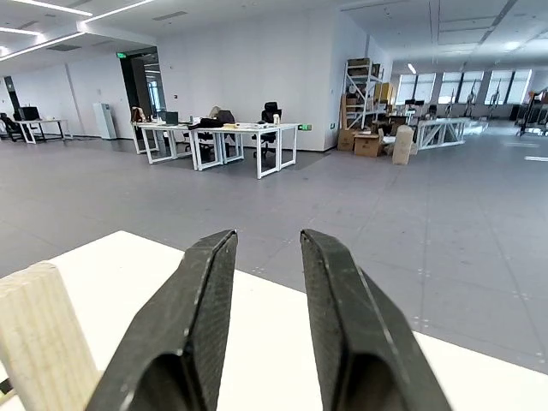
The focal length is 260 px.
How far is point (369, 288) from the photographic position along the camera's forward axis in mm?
63

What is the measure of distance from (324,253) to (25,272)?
164 mm

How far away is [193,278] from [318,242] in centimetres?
3.9

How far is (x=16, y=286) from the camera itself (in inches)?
5.22

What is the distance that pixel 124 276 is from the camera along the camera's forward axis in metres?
0.53

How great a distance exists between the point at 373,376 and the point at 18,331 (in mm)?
170

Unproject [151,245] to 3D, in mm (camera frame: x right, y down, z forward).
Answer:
(-293, 56, 639)

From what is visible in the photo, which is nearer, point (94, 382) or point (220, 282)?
point (220, 282)

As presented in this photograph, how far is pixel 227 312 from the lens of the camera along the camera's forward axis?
0.09 m

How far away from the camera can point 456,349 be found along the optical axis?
0.35m

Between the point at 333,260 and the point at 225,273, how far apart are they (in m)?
0.04

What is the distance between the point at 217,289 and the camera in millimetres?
73

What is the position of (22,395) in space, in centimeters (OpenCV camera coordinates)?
(-13.1, 9.1, 13.3)

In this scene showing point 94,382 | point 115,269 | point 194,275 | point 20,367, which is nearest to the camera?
point 194,275

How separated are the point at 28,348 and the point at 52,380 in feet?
0.08

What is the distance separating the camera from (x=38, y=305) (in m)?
0.14

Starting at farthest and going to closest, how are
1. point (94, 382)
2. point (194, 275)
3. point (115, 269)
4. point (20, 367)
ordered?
point (115, 269) → point (94, 382) → point (20, 367) → point (194, 275)

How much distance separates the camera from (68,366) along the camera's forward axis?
0.489 feet

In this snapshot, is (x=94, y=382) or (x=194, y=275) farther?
(x=94, y=382)

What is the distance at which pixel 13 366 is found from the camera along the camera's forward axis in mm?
129

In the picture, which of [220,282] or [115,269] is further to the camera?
[115,269]

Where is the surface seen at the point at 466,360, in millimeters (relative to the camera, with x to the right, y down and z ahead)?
(250, 176, 331)

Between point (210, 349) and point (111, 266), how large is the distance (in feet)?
1.96
